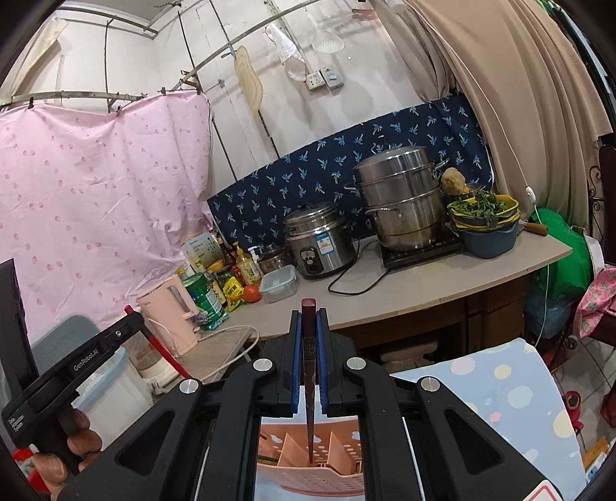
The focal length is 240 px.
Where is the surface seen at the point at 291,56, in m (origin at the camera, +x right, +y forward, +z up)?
(-0.075, 0.720, 0.836)

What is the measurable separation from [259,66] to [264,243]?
1.031 meters

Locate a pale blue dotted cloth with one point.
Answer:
[512, 389]

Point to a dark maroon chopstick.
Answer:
[309,370]

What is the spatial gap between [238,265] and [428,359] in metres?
1.040

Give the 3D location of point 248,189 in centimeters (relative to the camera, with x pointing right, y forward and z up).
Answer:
(-31.4, 116.4, 35.9)

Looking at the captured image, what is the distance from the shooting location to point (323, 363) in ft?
0.267

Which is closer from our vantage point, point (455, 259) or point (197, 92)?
point (455, 259)

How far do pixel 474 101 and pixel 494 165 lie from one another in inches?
11.25

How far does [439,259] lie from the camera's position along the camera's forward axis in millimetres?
703

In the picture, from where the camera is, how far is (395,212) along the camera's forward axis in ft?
2.278

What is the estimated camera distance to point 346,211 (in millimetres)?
1115

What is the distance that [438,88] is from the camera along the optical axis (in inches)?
30.24

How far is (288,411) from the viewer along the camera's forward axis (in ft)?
0.213

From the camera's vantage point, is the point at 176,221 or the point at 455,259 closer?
the point at 455,259

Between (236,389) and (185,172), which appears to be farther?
(185,172)

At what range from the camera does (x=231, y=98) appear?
3.555 feet

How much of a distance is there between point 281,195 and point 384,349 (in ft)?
2.905

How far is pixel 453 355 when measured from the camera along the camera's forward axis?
2.808ft
